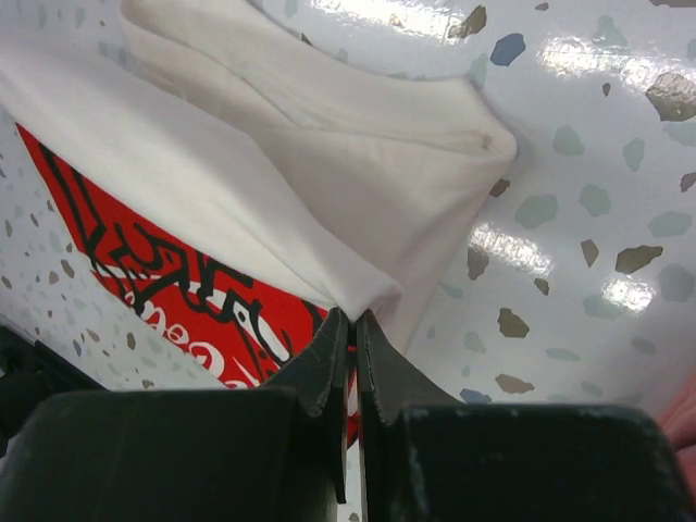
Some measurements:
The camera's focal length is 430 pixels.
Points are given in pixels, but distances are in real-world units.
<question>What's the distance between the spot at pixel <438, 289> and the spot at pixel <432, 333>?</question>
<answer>They're about 2.9 cm apart.</answer>
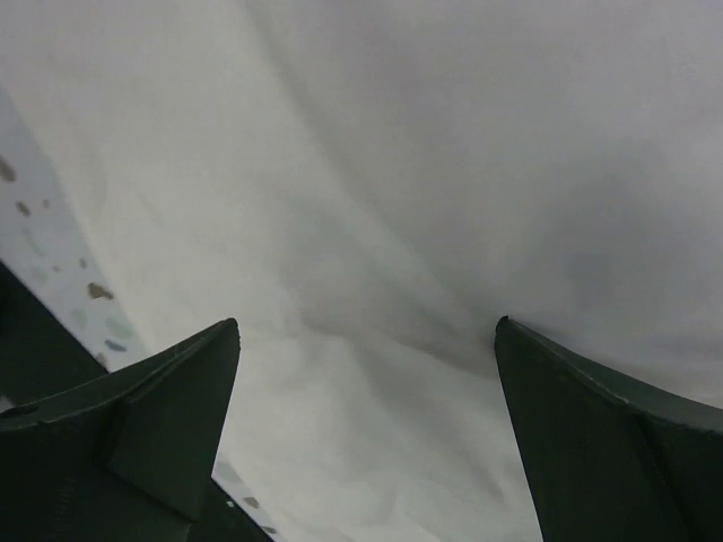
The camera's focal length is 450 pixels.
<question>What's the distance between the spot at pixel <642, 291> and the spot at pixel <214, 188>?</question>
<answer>They're about 15.6 cm apart.</answer>
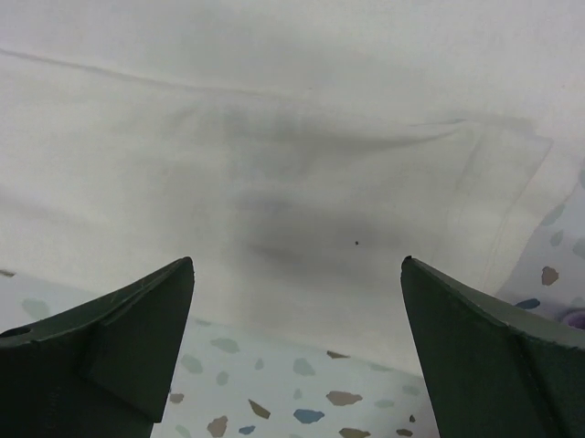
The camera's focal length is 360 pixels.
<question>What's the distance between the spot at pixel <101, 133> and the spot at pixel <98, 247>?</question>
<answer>They're about 6.0 cm apart.</answer>
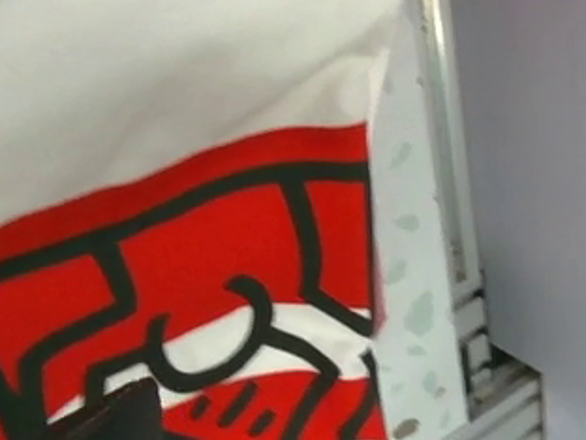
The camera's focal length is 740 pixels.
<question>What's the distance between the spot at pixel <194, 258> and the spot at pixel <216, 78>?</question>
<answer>They're about 5.4 cm apart.</answer>
